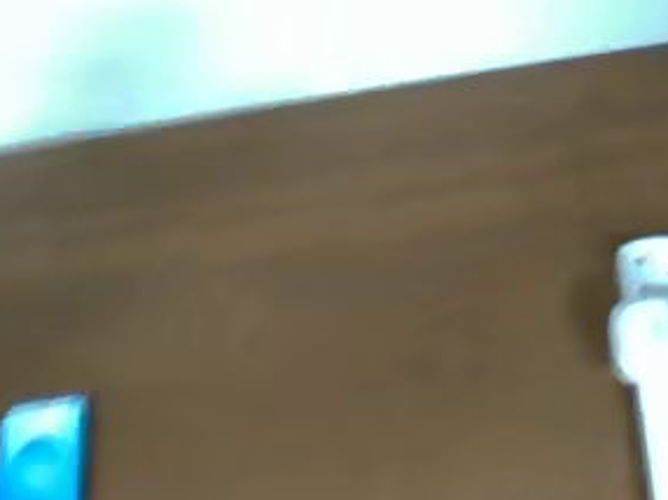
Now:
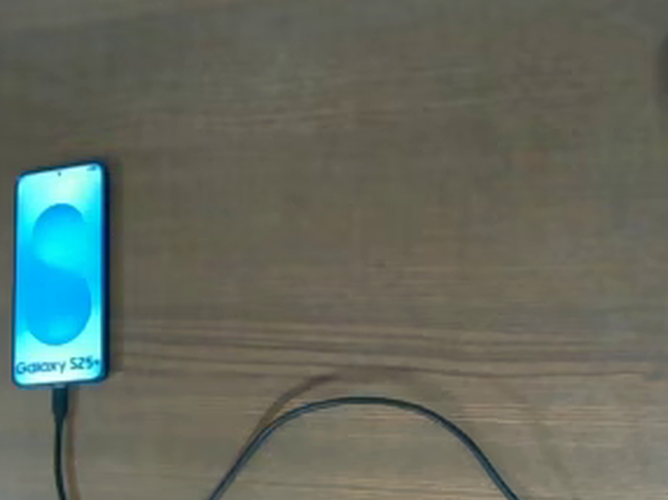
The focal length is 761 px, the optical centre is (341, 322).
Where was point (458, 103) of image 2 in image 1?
[402, 342]
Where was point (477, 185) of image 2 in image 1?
[421, 413]
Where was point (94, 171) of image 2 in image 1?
[77, 403]
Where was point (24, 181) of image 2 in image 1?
[9, 415]
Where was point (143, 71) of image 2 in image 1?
[126, 315]
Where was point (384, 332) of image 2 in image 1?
out of view
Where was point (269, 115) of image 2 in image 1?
[237, 353]
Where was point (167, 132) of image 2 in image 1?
[144, 368]
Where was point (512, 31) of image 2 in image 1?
[445, 280]
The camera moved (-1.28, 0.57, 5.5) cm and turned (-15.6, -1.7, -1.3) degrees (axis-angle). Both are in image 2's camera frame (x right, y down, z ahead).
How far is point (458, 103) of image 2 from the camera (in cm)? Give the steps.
Match in image 1: (402, 342)
Lens distortion: small
Without the rotation = (402, 342) rotated by (15.6, 1.7, 1.3) degrees = (429, 132)
Parallax in x = 429 − 458 = -29 px
Pixels from centre = 429 − 341 = 88 px
Depth = (focal length × move right − pixels from centre × move ahead) / parallax = (761 × (-1.28) − 88 × 5.5) / (-29) = (-974.08 − 484) / (-29) = -1458.08 / (-29) = 50.3 cm
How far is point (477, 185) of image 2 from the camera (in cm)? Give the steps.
Match in image 1: (421, 413)
Lens distortion: small
Without the rotation = (421, 413) rotated by (15.6, 1.7, 1.3) degrees = (445, 206)
Parallax in x = 445 − 477 = -32 px
Pixels from centre = 445 − 341 = 104 px
Depth = (focal length × move right − pixels from centre × move ahead) / parallax = (761 × (-1.28) − 104 × 5.5) / (-32) = (-974.08 − 572) / (-32) = -1546.08 / (-32) = 48.3 cm
